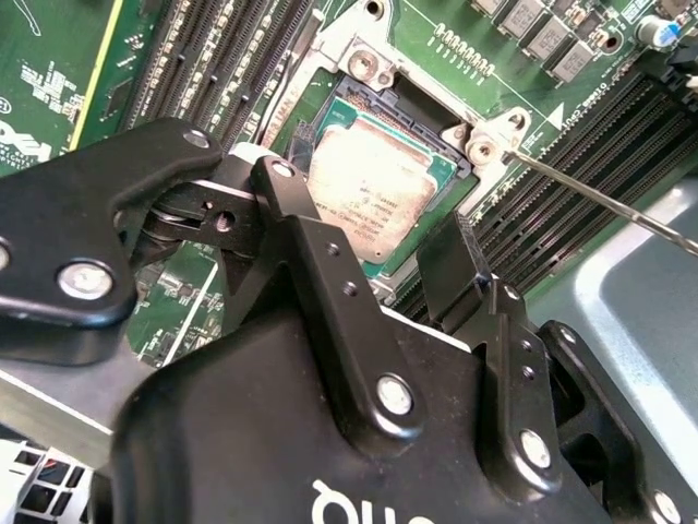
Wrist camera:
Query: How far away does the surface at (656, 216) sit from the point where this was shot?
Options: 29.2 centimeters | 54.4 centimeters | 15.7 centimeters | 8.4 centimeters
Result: 15.7 centimeters
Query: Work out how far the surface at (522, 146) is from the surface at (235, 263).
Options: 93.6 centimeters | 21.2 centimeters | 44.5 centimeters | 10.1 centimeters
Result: 10.1 centimeters
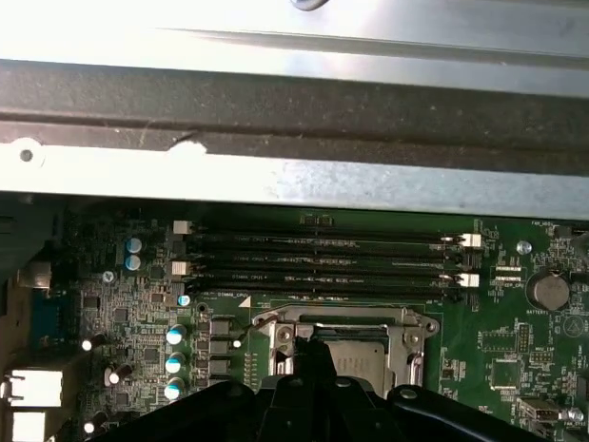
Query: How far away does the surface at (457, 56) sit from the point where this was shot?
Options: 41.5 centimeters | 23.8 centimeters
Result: 23.8 centimeters
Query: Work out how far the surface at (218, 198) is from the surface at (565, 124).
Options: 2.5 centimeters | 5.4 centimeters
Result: 5.4 centimeters
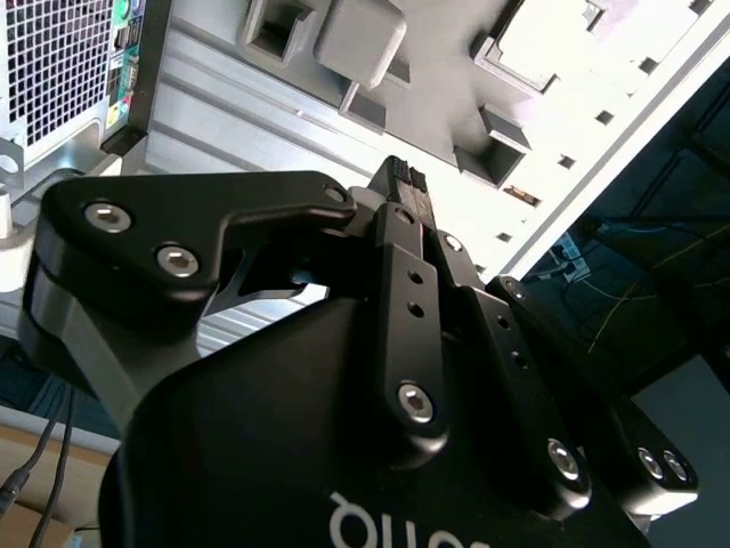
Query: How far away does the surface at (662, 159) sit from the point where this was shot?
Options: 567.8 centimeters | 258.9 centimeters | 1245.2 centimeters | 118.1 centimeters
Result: 118.1 centimeters
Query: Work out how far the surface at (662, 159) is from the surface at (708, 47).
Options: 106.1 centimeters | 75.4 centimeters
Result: 106.1 centimeters
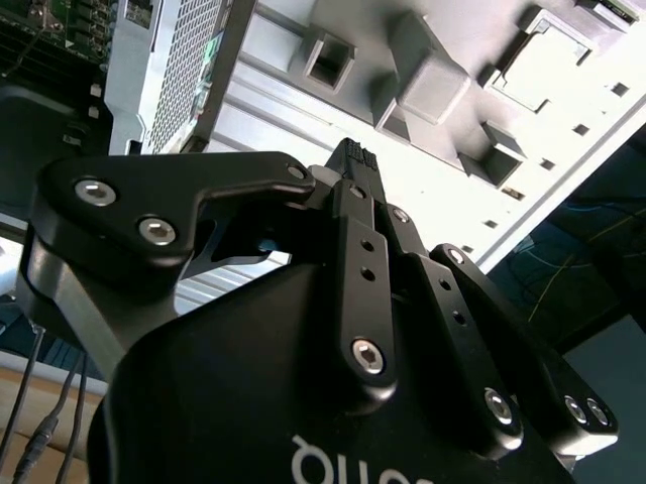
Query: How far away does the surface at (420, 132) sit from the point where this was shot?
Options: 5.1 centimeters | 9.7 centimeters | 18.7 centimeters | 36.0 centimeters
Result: 36.0 centimeters
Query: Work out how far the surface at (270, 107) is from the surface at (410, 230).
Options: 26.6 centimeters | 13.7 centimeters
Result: 26.6 centimeters
